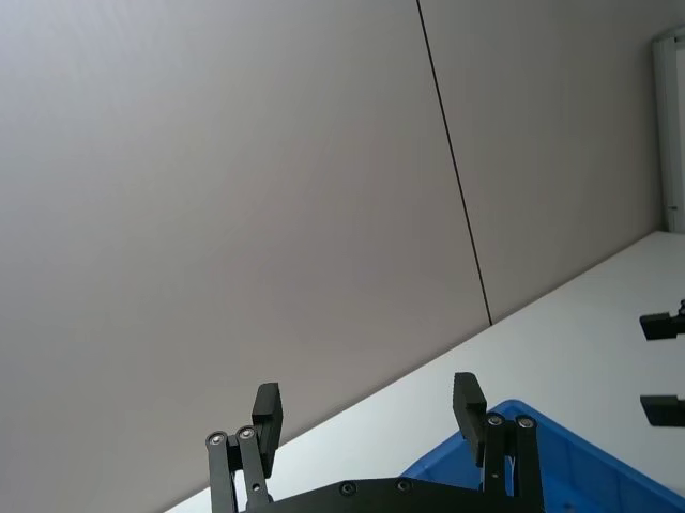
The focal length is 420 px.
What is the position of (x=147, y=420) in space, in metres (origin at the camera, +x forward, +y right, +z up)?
(0.495, -0.233, -0.202)

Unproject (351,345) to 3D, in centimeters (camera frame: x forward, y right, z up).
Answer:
(59.1, 1.0, -13.4)

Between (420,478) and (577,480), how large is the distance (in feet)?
0.466

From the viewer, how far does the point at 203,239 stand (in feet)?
1.610

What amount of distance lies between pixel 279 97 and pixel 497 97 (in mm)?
328

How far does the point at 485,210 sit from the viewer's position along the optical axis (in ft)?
2.116

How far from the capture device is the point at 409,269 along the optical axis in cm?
60.9

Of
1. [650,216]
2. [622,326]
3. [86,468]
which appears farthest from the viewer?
[650,216]

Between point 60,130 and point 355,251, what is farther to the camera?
point 355,251

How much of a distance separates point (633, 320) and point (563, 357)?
12.7 cm

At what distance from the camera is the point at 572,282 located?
2.410 ft

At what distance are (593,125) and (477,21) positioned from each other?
28.0 centimetres

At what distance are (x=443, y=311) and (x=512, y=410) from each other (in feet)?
0.776

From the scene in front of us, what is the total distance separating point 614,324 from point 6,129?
30.54 inches

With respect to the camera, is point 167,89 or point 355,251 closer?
point 167,89

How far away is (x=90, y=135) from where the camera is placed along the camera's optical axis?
431 millimetres

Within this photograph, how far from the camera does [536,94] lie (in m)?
0.646

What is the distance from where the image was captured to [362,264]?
578 mm

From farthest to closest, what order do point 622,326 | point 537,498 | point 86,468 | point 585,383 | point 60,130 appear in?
point 622,326, point 585,383, point 86,468, point 60,130, point 537,498

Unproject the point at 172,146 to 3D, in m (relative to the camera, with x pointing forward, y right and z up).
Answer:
(0.463, -0.189, 0.114)

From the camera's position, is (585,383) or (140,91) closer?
(140,91)

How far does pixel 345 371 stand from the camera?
0.594 meters

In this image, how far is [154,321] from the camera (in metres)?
0.483
